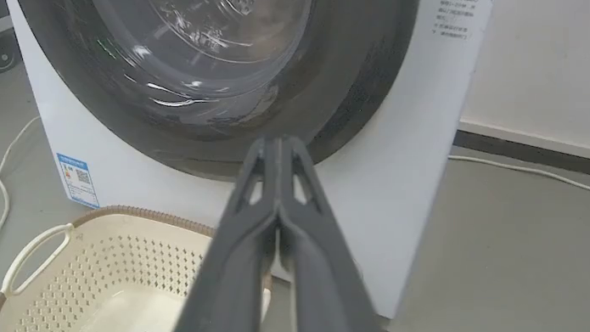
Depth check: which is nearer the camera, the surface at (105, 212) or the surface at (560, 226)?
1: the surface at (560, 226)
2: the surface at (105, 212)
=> 2: the surface at (105, 212)
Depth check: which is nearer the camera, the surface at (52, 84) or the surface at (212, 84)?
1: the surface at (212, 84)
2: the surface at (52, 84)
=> 1: the surface at (212, 84)
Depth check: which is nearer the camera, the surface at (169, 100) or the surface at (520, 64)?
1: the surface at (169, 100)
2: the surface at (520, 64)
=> 1: the surface at (169, 100)
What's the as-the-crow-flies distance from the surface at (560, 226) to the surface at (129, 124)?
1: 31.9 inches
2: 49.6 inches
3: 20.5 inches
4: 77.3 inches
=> 1: 31.9 inches
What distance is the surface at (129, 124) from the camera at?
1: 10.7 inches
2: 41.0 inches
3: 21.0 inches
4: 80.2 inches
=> 3: 21.0 inches
